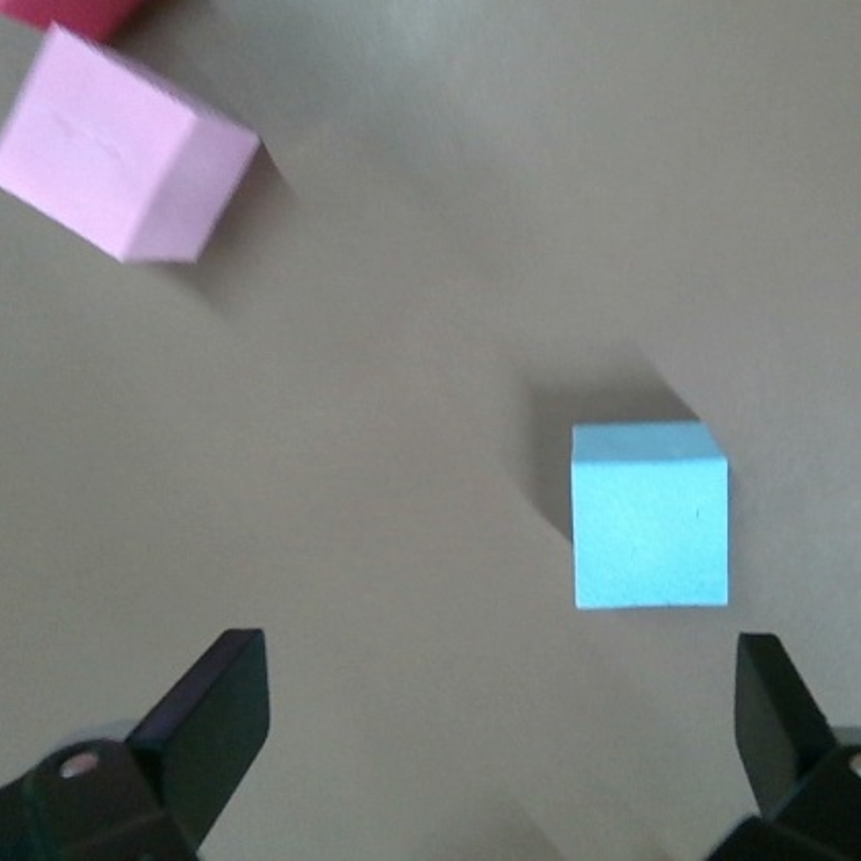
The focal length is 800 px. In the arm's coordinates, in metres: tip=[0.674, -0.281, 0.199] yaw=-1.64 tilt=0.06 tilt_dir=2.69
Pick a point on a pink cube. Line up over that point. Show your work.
Pink cube: at (120, 146)
Going straight down, the gripper lands at: (538, 448)
Gap right in the picture: about -0.149 m
Gap up in the picture: about 0.130 m
Picture right, in the arm's axes = (cos(yaw), sin(yaw)) = (cos(-1.64), sin(-1.64)) = (-0.069, -0.998)
Picture up, in the arm's axes = (-sin(yaw), cos(yaw)) = (0.998, -0.069)
Move = gap right * picture right + gap up * picture up = -0.149 * (-0.069, -0.998) + 0.130 * (0.998, -0.069) = (0.140, 0.140) m
Target = tip + move = (0.674, -0.281) + (0.140, 0.140) = (0.814, -0.141) m
Length of the move = sqrt(0.140^2 + 0.140^2) = 0.198 m
Lined up before the move (within 0.02 m)? 0.198 >= 0.02, so no
